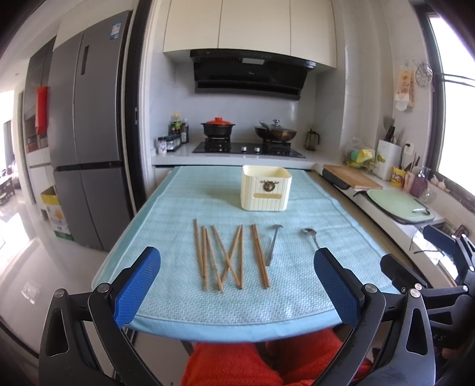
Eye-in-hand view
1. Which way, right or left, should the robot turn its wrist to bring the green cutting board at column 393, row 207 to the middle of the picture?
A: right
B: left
A
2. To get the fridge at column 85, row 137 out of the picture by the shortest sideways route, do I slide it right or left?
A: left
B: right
A
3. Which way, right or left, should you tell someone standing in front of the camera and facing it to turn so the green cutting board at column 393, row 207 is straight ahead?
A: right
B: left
B
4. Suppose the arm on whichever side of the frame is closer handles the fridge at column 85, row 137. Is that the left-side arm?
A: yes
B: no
A
